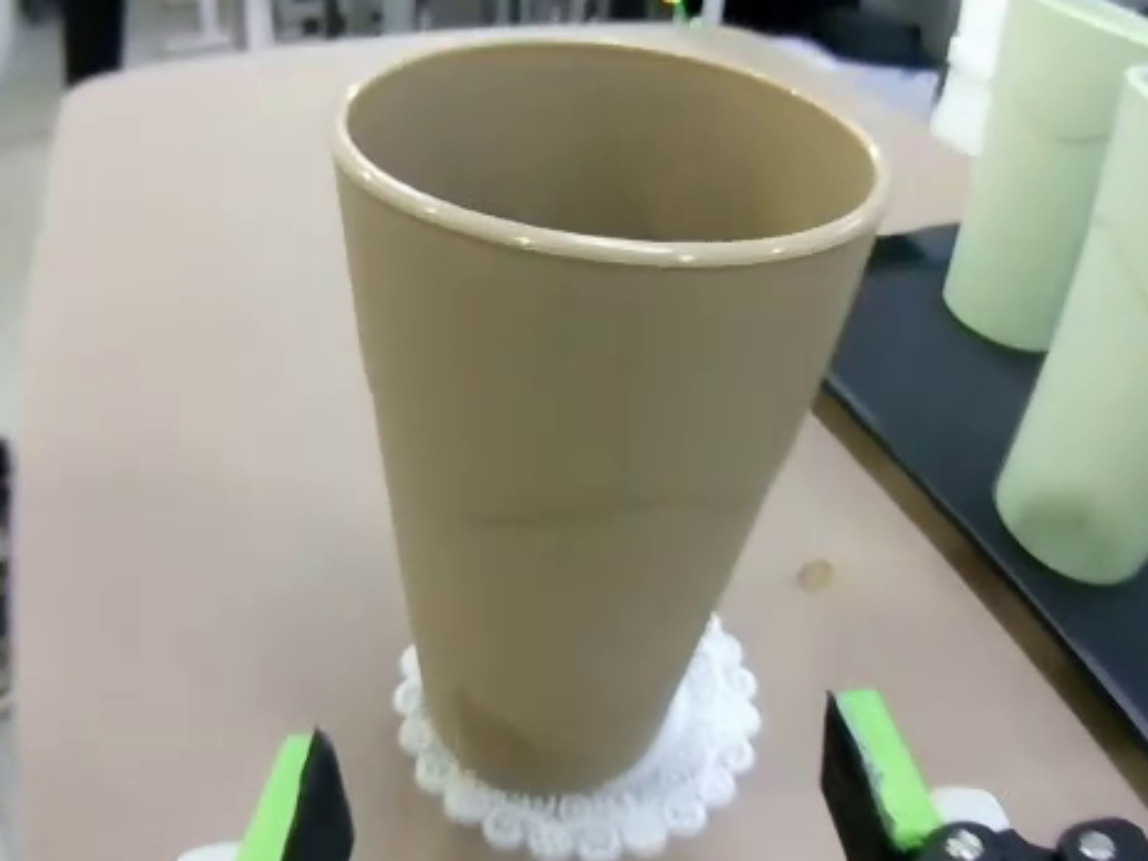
how wide the brown cup is?
69 mm.
Depth of the brown cup from the viewer?
113 mm.
